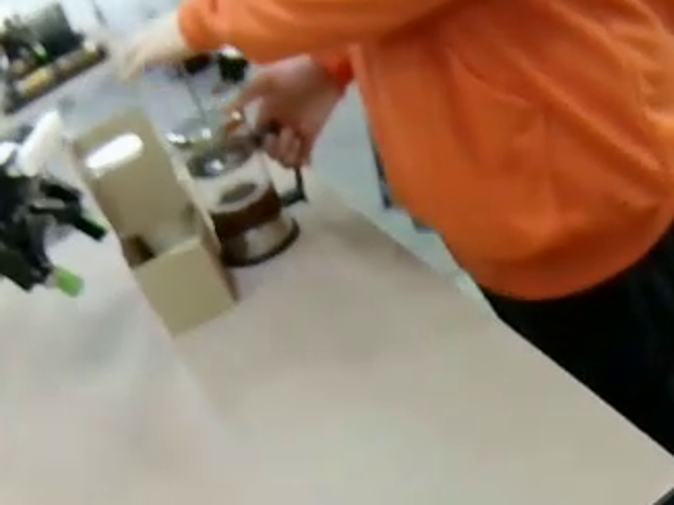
Q1. Say which is more distant from the camera: point (292, 381) or point (656, 125).
Options: point (656, 125) | point (292, 381)
A1. point (292, 381)

Q2. Give me the range from the camera to point (453, 311).
Options: 30.8 cm | 67.0 cm
A2. 67.0 cm

Q3. What's the camera depth reading for point (606, 104)?
Options: 26.2 cm | 56.6 cm | 12.1 cm | 5.6 cm
A3. 56.6 cm

Q4. Looking at this photo, what's the depth of point (354, 365)?
Options: 112.4 cm | 65.9 cm
A4. 65.9 cm

Q5. Let me know whether point (284, 125) is farther from the camera than 67 cm.
Options: No | Yes
A5. Yes

Q6. how far away is point (429, 191) from the camera in this shot
Options: 137.6 cm | 194.9 cm | 68.5 cm | 97.1 cm
A6. 68.5 cm

Q7. Distance of point (429, 191) relative to point (656, 125)?
Options: 39.0 cm | 21.4 cm
A7. 21.4 cm

